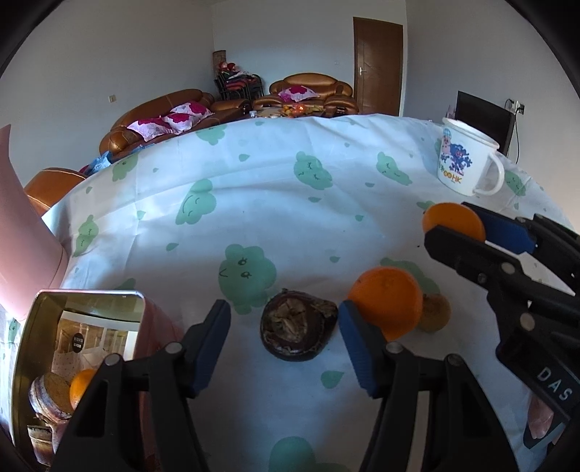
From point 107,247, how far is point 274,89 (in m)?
3.863

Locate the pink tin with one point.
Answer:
[86, 296]

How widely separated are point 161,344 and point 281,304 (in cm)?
7.2

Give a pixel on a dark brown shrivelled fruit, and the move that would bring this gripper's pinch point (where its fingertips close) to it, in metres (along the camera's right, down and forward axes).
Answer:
(297, 333), offset (0.007, 0.009, -0.022)

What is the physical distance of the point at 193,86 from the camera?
8.877ft

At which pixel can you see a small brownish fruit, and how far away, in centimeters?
(433, 317), 11.3 centimeters

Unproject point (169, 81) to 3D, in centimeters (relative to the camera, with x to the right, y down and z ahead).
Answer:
(-166.8, -242.5, 222.5)

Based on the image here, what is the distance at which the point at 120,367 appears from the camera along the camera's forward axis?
55 mm

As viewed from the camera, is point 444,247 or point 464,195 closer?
point 444,247

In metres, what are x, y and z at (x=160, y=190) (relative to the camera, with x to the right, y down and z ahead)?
(-0.153, -0.071, 0.237)

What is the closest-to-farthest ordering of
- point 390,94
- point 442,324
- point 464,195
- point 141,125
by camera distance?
point 442,324 < point 464,195 < point 141,125 < point 390,94

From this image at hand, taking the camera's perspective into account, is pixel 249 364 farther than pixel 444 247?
Yes

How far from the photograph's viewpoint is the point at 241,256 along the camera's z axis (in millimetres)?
181

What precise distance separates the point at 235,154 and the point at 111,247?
0.624ft

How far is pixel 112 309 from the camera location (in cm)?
11.9

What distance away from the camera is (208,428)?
0.295ft

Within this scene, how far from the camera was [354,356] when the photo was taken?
85mm

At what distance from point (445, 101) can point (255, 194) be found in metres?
3.048

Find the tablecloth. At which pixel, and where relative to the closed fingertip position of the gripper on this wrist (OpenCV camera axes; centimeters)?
[290, 203], offset (0.7, -8.1, 9.3)

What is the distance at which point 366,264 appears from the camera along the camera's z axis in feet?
0.551

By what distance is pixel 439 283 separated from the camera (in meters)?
0.146
